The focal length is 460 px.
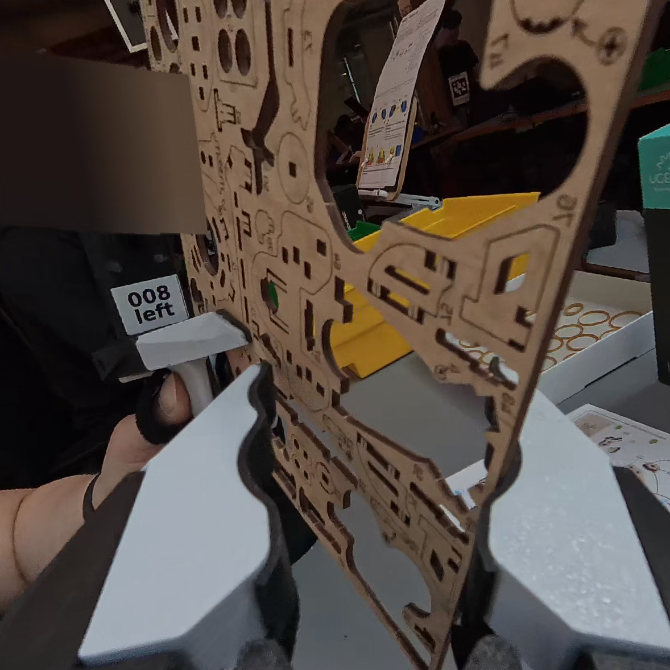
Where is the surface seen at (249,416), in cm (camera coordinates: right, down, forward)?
(-1.9, 2.0, 10.7)

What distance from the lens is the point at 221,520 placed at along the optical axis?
7.8 cm

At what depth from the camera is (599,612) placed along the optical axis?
55mm

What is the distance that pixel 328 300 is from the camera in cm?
11.6

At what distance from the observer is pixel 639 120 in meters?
1.977

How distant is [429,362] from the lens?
8.5 centimetres

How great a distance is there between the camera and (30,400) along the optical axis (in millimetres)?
1249

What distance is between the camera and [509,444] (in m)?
0.073

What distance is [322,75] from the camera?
0.101 meters

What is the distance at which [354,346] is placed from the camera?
0.500 meters

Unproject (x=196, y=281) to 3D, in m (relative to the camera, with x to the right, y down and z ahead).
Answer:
(-0.058, -0.019, 0.214)
